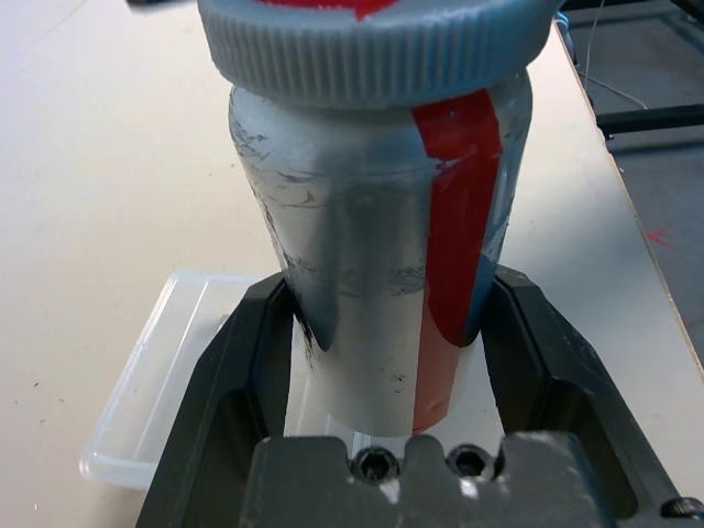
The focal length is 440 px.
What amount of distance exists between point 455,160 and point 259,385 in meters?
0.059

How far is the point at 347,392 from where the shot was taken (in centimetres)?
12.6

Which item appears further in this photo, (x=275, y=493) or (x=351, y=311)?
(x=351, y=311)

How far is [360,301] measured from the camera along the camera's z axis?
9.4 centimetres

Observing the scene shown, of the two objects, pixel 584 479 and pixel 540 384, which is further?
pixel 540 384

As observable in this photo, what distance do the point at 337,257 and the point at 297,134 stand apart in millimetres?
26

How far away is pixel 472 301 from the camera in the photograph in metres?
0.104

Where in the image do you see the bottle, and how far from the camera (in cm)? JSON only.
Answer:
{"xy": [375, 275], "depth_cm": 8.7}

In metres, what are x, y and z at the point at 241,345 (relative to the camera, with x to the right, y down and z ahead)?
(-0.024, 0.017, 0.096)

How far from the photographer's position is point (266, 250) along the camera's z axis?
258 millimetres

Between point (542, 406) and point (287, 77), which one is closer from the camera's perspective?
point (287, 77)

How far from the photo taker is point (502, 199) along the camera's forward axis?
84 millimetres

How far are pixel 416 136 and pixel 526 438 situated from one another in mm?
50

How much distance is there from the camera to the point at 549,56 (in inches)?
14.33

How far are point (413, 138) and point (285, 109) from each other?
0.068ft

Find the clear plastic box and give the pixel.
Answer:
(154, 384)

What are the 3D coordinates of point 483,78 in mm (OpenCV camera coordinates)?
(19, -27, 62)

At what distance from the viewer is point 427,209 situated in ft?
0.245

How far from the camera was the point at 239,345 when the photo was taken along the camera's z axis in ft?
0.315
